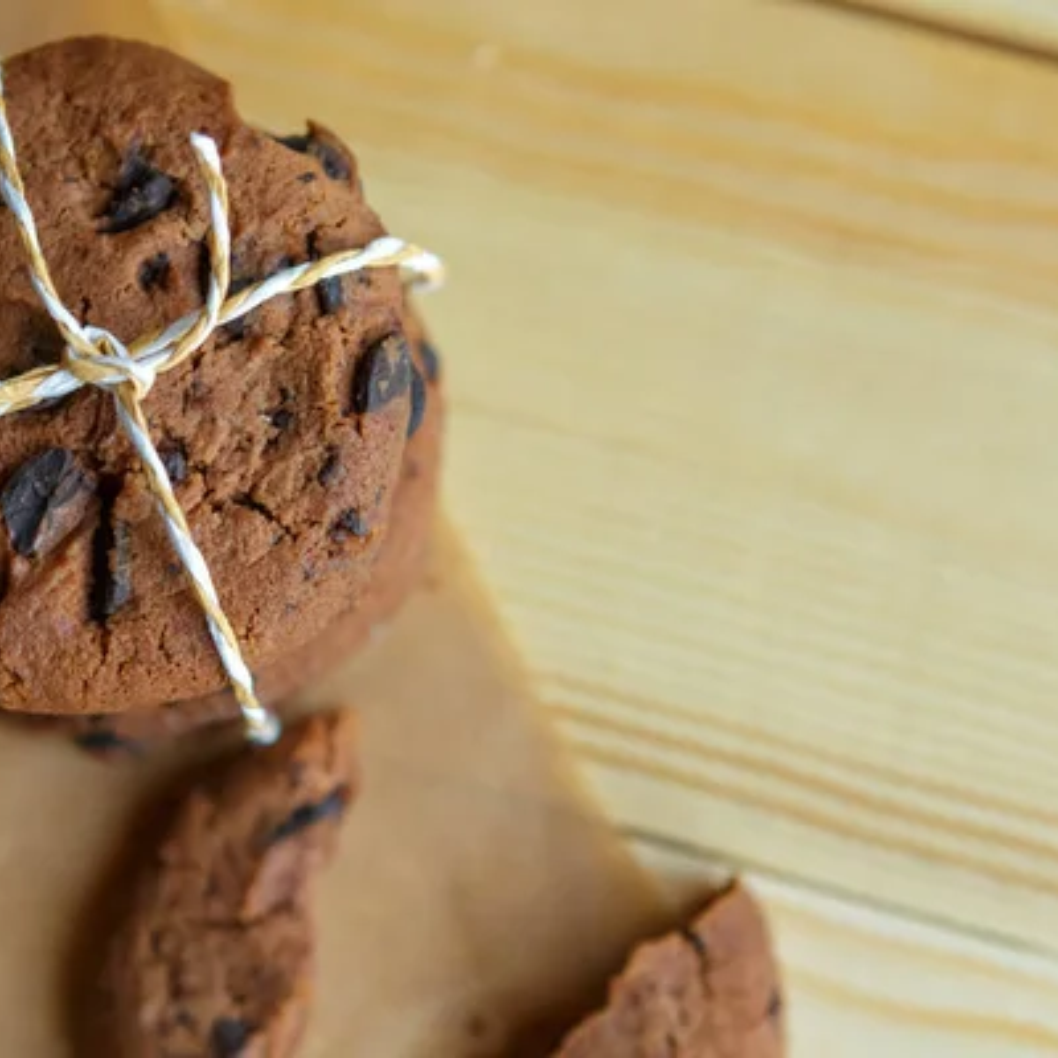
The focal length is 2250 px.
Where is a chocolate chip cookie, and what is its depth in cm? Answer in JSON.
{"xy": [64, 477], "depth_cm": 21.2}
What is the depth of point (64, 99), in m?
0.223
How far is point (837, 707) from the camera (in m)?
0.271
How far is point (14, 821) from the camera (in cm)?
26.0
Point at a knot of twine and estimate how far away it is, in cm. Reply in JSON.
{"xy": [101, 371], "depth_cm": 20.6}
